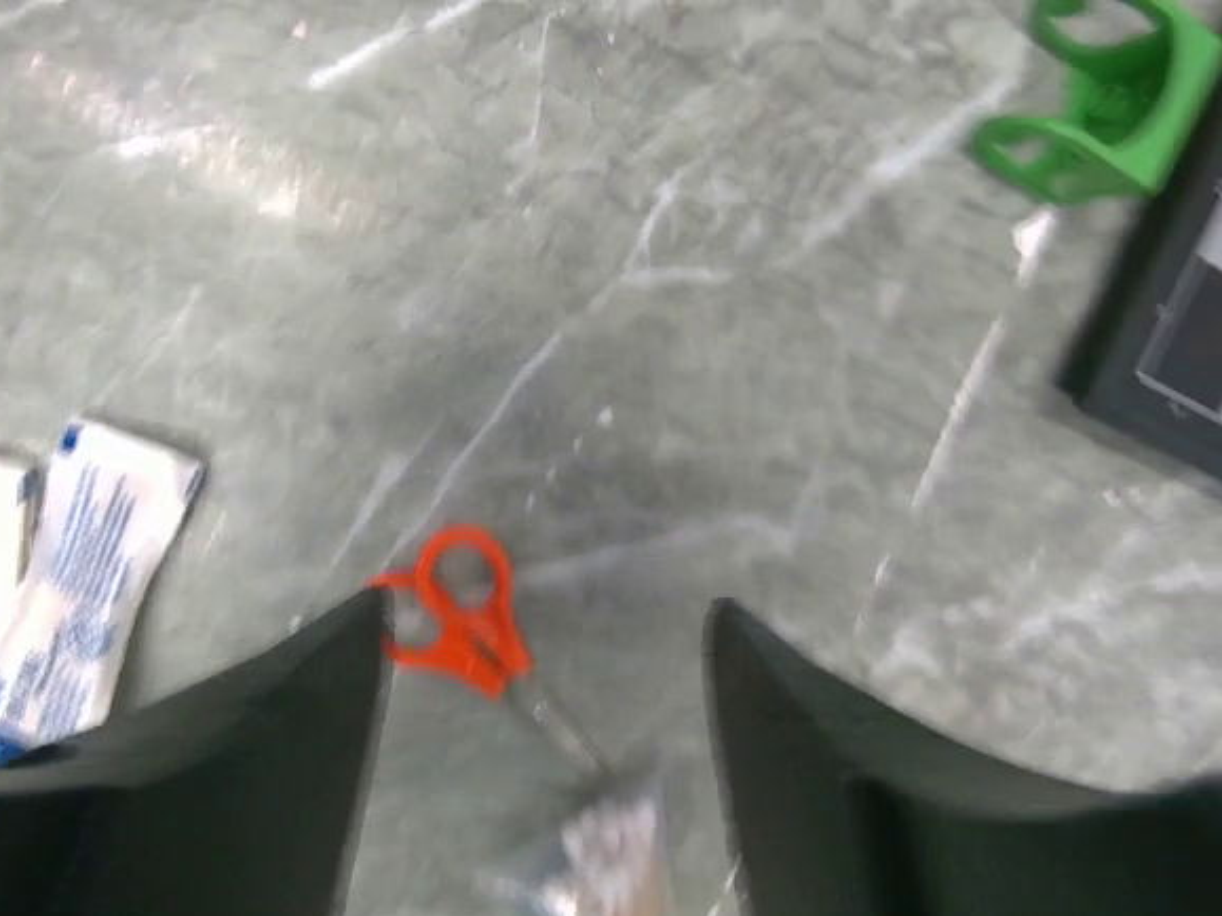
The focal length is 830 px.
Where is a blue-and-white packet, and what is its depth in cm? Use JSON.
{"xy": [121, 490], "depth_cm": 18.2}
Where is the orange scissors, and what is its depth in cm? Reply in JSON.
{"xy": [478, 649], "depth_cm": 22.2}
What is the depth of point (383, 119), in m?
0.186
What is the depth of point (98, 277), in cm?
18.0
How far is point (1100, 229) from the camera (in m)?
0.240
